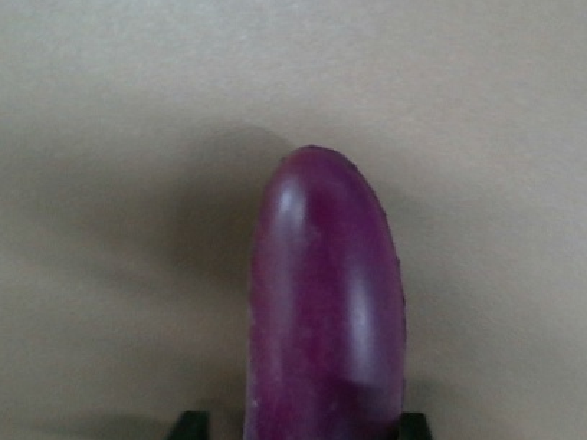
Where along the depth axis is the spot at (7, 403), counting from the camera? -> 15.8 cm
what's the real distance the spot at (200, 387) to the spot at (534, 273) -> 10.6 cm
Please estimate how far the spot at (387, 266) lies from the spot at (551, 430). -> 10.1 cm
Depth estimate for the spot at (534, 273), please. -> 16.5 cm
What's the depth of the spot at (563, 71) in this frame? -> 15.2 cm
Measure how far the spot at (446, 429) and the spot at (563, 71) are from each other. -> 11.5 cm
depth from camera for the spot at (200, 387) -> 16.3 cm
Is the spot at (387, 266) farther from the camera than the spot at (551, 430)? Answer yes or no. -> No
